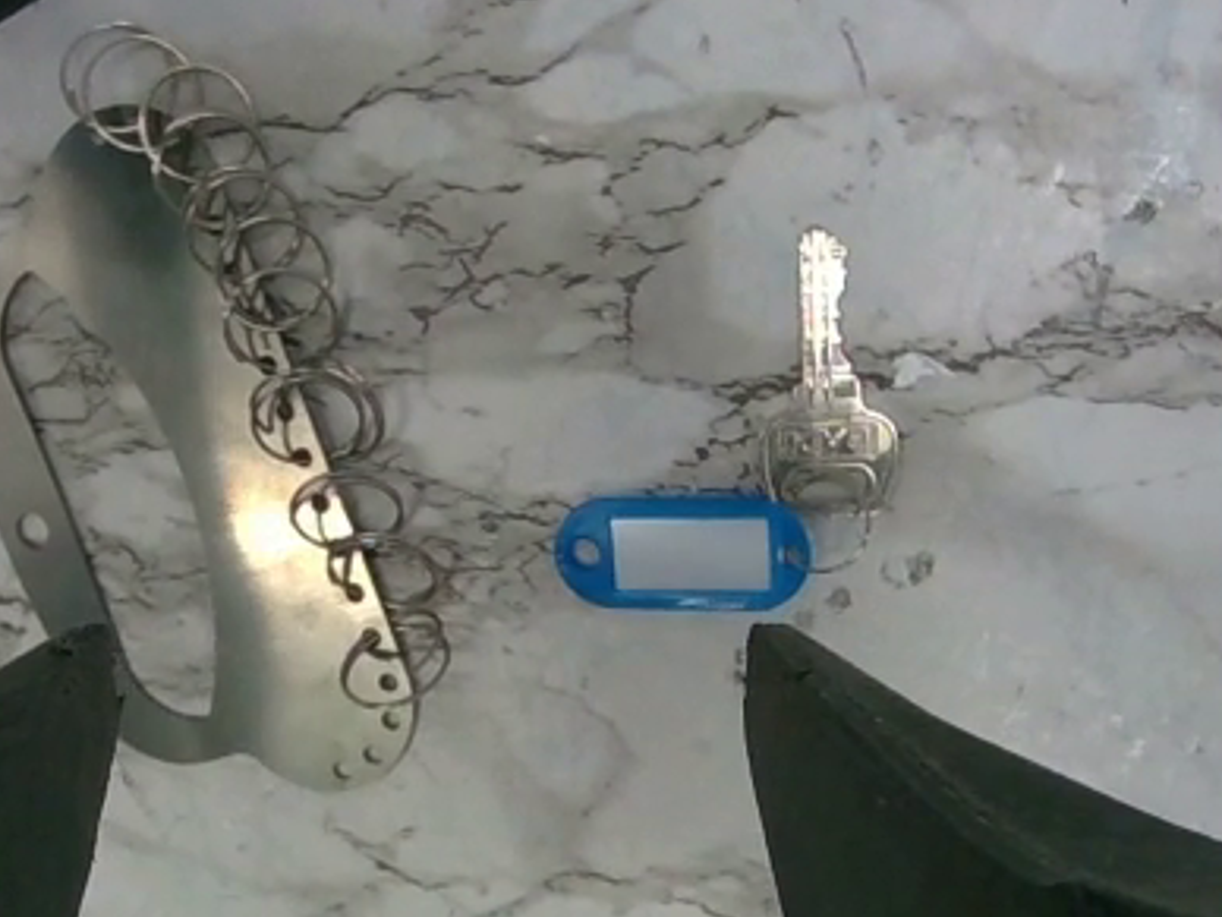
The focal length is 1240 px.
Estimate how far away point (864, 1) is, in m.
0.21
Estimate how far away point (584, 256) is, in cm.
23.6
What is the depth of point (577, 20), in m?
0.23
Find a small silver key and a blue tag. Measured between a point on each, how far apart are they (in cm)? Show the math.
Small silver key: at (829, 449), depth ~ 22.9 cm
Blue tag: at (669, 549), depth ~ 23.8 cm
Offset across the image ~ 3.4 cm
Depth offset = 23.8 - 22.9 = 0.9 cm
Total distance = sqrt(offset across the image**2 + depth offset**2) = sqrt(3.4**2 + 0.9**2) = 3.5 cm
